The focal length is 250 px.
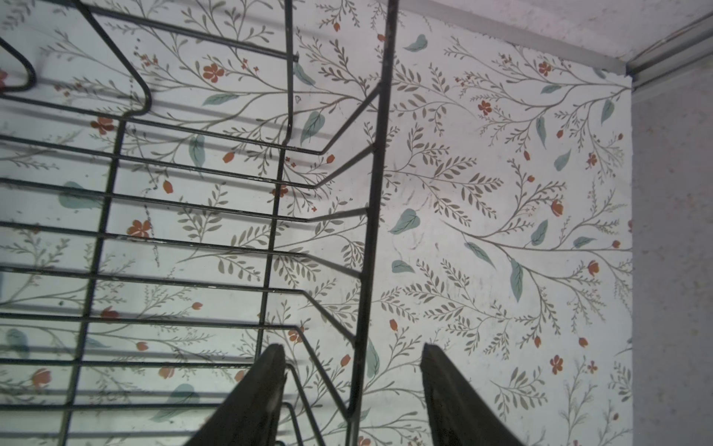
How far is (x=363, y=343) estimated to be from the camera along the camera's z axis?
99 millimetres

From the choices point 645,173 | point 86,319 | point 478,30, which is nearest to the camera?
point 86,319

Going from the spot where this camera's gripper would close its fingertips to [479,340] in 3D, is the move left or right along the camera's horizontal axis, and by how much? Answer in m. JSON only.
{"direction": "right", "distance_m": 0.122}

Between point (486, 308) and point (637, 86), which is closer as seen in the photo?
point (486, 308)

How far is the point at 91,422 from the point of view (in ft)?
0.57

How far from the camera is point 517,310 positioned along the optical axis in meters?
0.25

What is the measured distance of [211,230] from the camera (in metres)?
0.20

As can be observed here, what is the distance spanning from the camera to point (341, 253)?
8.65 inches

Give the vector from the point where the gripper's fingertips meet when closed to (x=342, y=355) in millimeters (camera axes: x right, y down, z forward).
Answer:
(-9, 60, 119)

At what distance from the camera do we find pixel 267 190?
8.32 inches

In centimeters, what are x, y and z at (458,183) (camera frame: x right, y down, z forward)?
(10.3, -3.2, 24.7)

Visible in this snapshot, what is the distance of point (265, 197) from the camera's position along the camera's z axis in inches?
8.28

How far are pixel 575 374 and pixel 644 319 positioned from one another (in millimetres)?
154

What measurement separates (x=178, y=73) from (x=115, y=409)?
24.1 centimetres

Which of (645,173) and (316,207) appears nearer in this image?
(316,207)

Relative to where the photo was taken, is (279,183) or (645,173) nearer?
(279,183)

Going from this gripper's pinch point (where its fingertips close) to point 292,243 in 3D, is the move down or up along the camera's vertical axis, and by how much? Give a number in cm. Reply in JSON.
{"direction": "up", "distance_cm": 2.9}

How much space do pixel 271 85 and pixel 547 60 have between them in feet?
0.99

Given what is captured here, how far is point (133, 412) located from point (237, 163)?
18.8cm

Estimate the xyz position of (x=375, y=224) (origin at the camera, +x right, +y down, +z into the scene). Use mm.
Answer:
(9, 3, 104)

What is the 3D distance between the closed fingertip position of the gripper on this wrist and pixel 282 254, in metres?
0.13

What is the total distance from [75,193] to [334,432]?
0.27 metres

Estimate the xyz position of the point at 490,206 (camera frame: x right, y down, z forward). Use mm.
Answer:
(137, -10, 252)

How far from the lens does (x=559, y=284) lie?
26.2 centimetres

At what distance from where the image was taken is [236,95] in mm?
212

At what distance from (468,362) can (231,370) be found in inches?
8.24

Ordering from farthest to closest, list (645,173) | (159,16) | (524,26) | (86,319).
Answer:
(645,173)
(524,26)
(159,16)
(86,319)
